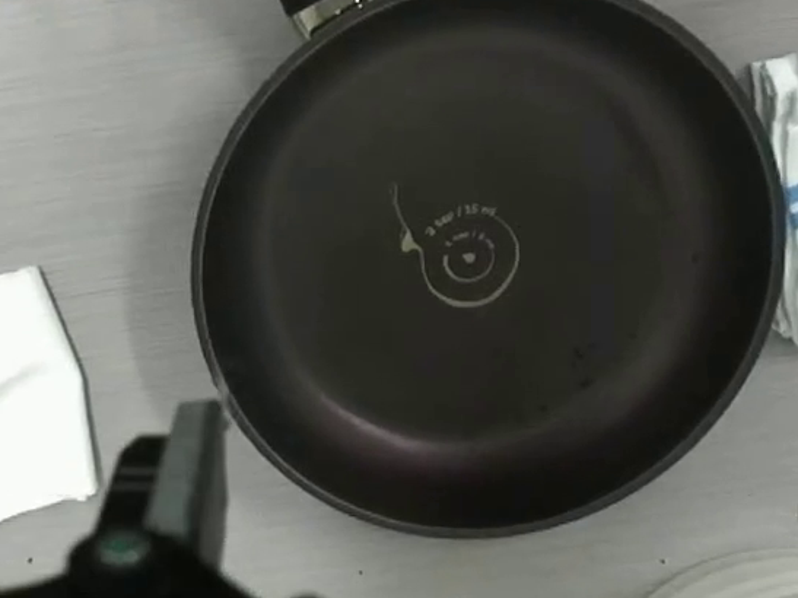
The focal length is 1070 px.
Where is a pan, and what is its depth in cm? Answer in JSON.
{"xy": [489, 226], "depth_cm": 60.6}
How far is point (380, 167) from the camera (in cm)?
59.5
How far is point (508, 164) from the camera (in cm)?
59.4
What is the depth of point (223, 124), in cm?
59.0
